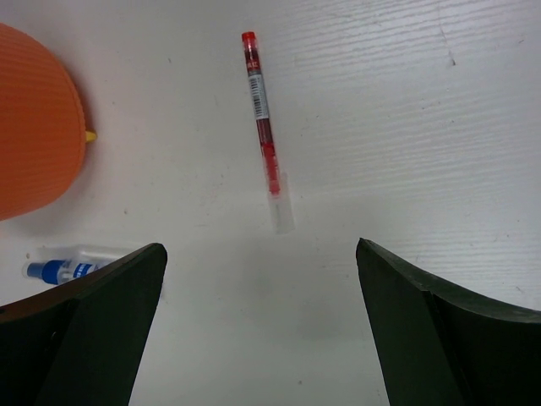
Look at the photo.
The distance from the camera to the point at (x=73, y=351) is 8.1 cm.
The depth of the point at (x=271, y=285) exceeds that of the point at (x=463, y=233) by 4.3 cm.
The picture puts the point at (x=97, y=305) at a depth of 9.2 cm.
The distance between the lens and the point at (x=143, y=211) is 28.2 cm.
From where the picture was taken, the point at (x=194, y=218) is about 27.2 cm away.
As far as I can tell, the point at (x=162, y=104) is 25.6 cm from the camera.
The point at (x=271, y=285) and the point at (x=194, y=218) are 8.3 cm apart.
